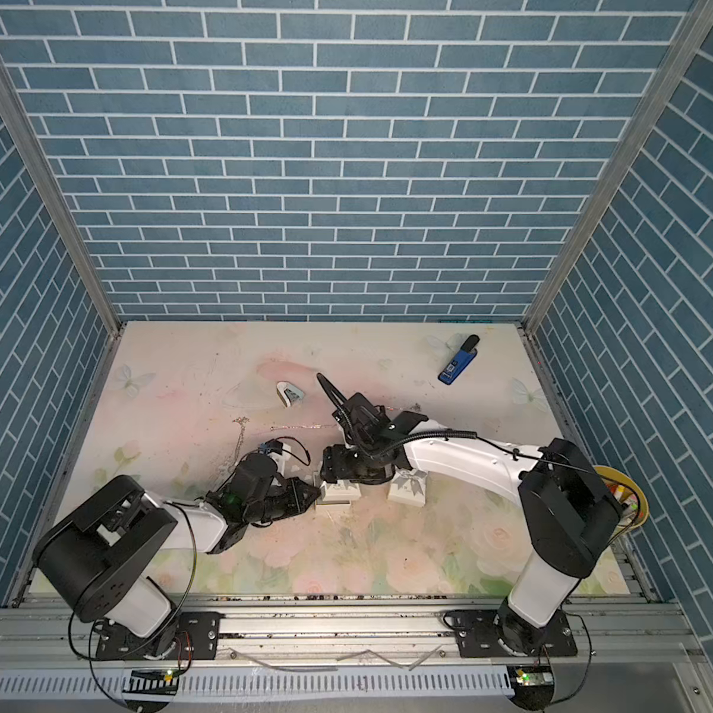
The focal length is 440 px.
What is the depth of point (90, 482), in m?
0.940
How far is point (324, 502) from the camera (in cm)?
87.0
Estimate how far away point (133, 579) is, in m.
0.477
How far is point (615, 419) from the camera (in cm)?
94.7
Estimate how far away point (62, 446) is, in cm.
102.1
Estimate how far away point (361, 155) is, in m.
0.907
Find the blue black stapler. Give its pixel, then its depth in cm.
(467, 350), 112.1 cm
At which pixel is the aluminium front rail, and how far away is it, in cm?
(628, 635), 77.4 cm
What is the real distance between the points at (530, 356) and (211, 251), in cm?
89.8
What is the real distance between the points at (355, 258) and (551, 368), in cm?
61.9
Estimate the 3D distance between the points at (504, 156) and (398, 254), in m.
0.303
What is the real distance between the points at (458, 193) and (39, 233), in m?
0.919
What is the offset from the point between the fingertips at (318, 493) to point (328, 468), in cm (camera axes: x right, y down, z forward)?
1.6, -7.0, -8.1
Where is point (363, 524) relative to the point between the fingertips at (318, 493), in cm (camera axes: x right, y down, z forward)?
9.2, 6.2, -0.4
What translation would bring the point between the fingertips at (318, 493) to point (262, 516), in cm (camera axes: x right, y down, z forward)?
-10.1, 0.5, -12.0
